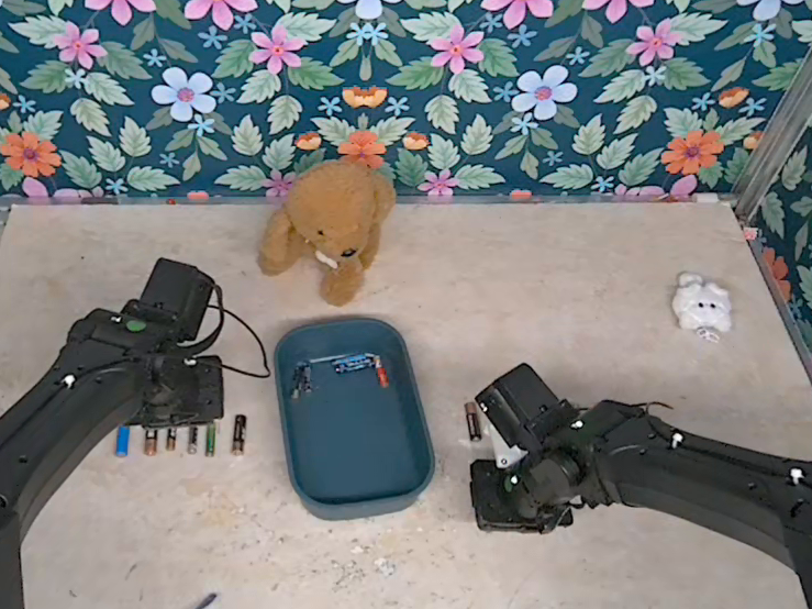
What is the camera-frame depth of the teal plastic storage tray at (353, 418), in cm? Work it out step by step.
Real span ≈ 16.7 cm
Opposite edges: (285, 428), (421, 409)
Apparent span = √((421 − 285)² + (428 − 409)²) = 137 px
Focal length ≈ 800 px
Distance = focal length × real span / apparent span = 800 × 16.7 / 137 = 97.5 cm
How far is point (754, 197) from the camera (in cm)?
123.3
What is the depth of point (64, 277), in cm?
114.6
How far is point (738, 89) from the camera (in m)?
1.117
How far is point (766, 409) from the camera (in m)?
1.007
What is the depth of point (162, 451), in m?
0.971
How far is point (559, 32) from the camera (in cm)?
106.4
